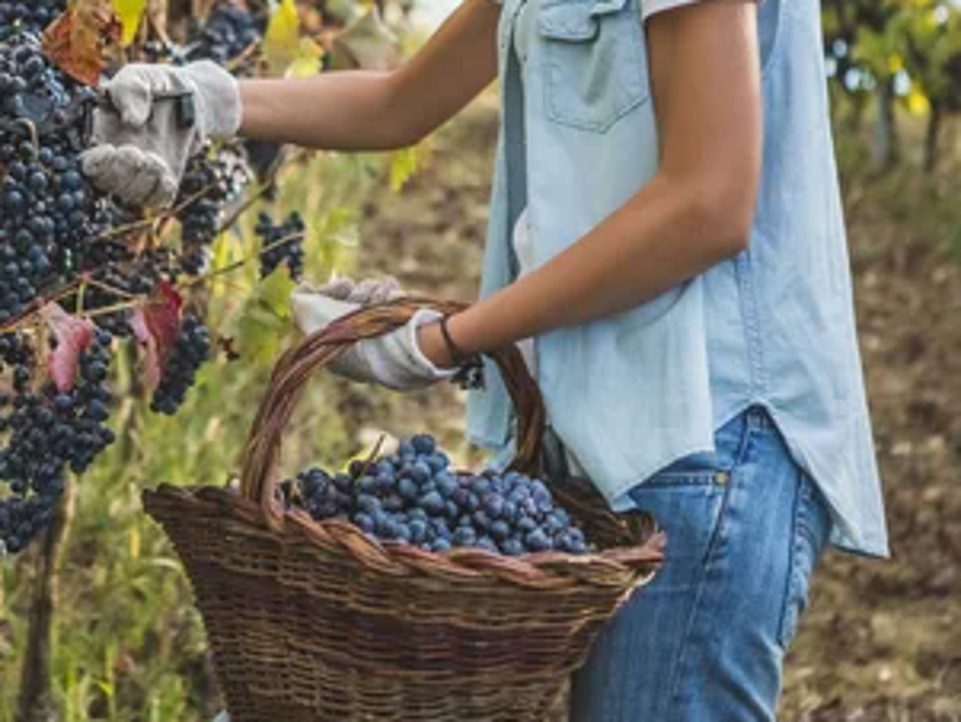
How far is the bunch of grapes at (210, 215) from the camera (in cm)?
286.3
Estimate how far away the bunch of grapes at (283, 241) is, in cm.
328.7
